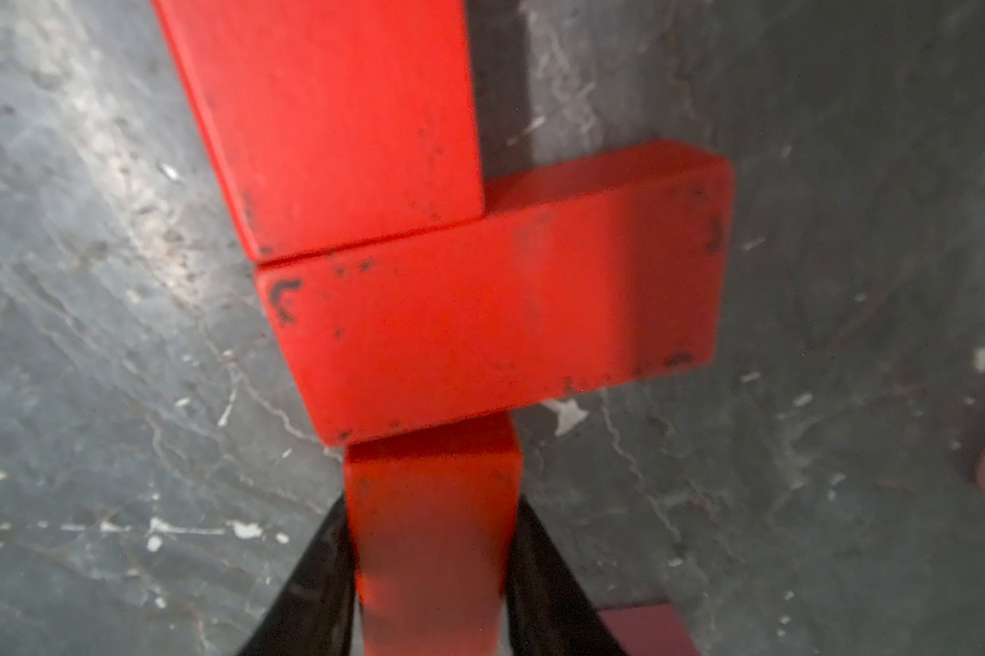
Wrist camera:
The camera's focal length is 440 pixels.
horizontal and vertical TCP correction for the longer red block at [431, 484]:
0.001 metres left / 0.025 metres up
the longer red block at [431, 484] z-depth:
0.073 metres
